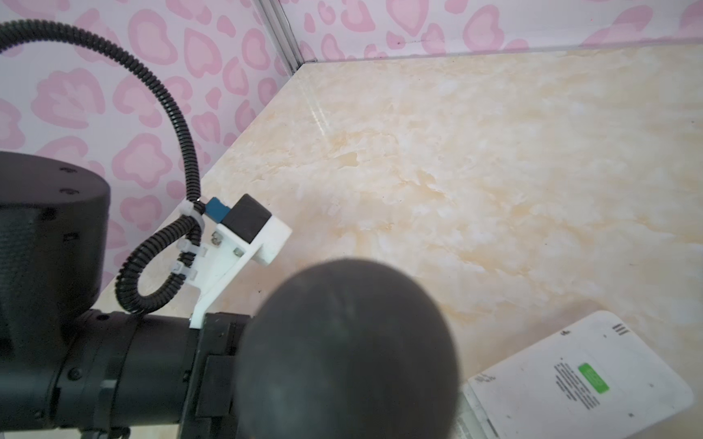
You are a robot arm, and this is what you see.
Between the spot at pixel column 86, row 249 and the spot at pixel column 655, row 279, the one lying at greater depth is the spot at pixel column 655, row 279.
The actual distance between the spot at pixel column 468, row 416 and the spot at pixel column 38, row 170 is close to 10.5 in.
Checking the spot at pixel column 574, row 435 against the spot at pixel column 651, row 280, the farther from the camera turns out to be the spot at pixel column 651, row 280.
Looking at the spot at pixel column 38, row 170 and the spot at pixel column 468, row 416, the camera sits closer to the spot at pixel column 38, row 170.
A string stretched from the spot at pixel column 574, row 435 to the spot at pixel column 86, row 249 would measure 10.6 in.
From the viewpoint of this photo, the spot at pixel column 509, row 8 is 15.2 in away.
